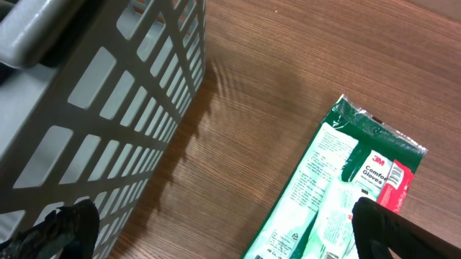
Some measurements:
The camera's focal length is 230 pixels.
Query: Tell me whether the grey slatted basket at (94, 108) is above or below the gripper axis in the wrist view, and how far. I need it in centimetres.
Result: 2.6 cm up
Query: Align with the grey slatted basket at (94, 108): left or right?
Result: Left
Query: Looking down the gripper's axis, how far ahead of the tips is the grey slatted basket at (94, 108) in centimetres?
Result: 4.9 cm
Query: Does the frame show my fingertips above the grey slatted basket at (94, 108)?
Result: No
